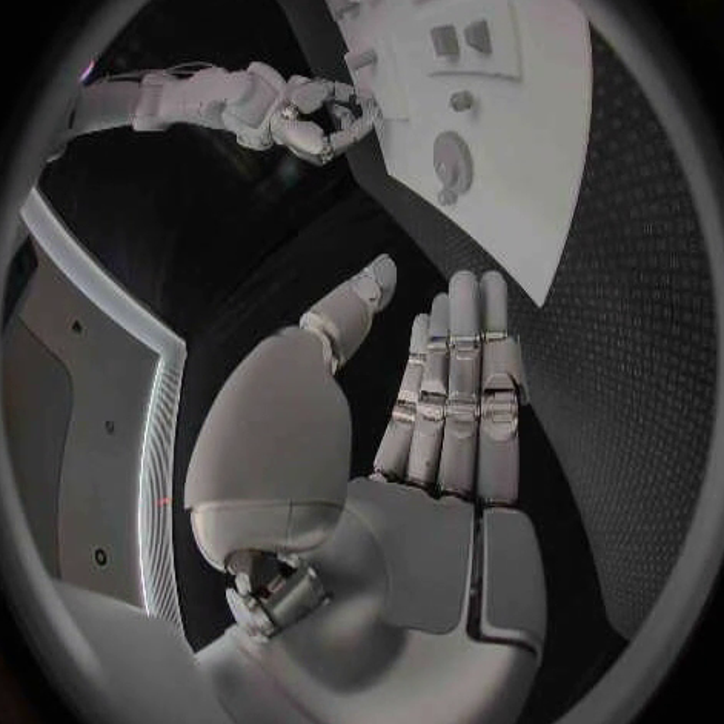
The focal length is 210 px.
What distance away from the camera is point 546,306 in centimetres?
16.5

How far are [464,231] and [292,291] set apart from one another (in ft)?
4.016

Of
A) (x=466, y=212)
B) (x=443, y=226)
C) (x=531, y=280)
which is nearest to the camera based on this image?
(x=531, y=280)

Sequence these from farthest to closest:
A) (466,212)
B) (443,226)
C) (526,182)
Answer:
(443,226) → (466,212) → (526,182)

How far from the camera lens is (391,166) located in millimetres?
384

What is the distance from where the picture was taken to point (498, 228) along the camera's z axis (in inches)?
7.23

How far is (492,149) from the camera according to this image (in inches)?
5.15

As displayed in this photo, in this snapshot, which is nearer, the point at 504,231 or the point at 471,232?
the point at 504,231

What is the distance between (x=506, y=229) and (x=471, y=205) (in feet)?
0.197

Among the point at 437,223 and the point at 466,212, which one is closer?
the point at 466,212

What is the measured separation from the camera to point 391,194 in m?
0.487

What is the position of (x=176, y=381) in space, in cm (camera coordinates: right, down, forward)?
(-166.1, 14.9, 143.2)

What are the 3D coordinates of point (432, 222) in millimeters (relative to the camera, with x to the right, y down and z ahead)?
(135, -214, 353)

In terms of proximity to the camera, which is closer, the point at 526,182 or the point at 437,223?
the point at 526,182

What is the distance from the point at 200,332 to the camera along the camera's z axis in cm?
162.9

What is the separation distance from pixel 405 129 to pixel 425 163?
5.7cm

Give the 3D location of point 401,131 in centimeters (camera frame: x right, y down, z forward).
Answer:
(6.4, -29.9, 25.7)

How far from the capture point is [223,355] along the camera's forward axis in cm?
139.4

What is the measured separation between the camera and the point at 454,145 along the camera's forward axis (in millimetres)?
165

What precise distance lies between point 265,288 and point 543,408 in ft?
5.439

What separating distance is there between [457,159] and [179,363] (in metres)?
2.249

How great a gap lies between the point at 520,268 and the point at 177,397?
219.9 centimetres

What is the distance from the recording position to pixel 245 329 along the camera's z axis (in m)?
1.394
